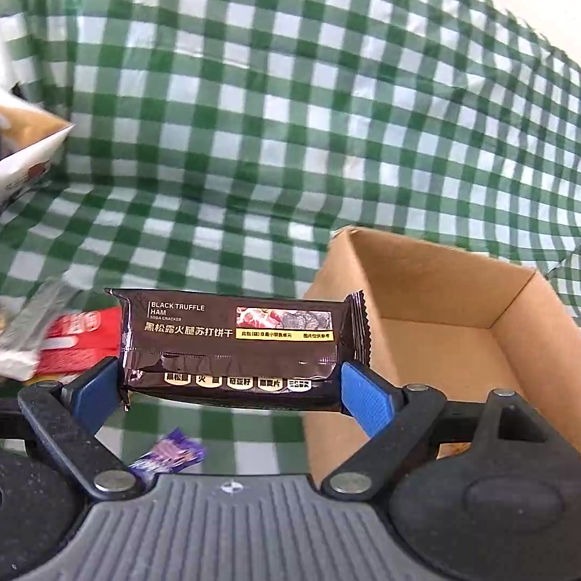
**So to get the dark brown cracker packet @ (196, 347) to the green checked cloth @ (265, 82), are we moving it closer to the camera or farther from the camera?**
farther

**Picture-wise, does getting the green checked cloth @ (265, 82) to the dark brown cracker packet @ (196, 347) require moving it down or up?**
down

**Assess: is the dark brown cracker packet @ (196, 347) too wide for a finger spread of 60 millimeters? Write 1 for yes and 0 for no.**
0

